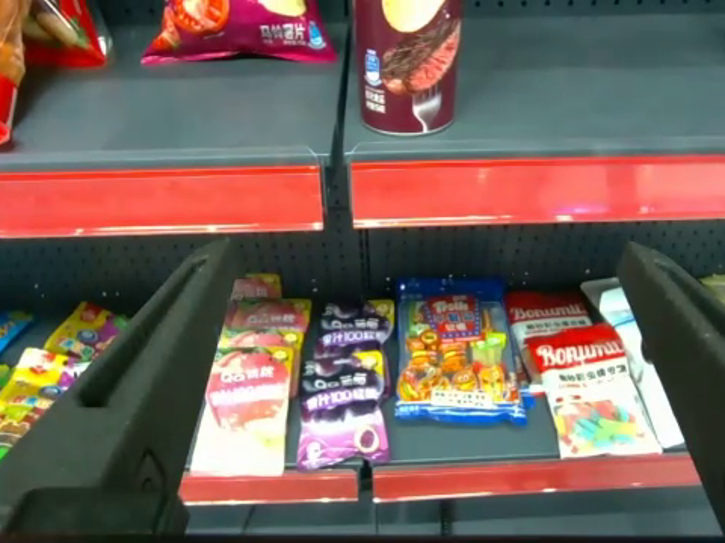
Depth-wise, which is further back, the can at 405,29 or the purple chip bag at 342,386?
the purple chip bag

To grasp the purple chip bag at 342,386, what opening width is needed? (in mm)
95 millimetres

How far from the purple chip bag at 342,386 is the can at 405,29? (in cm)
46.6 centimetres

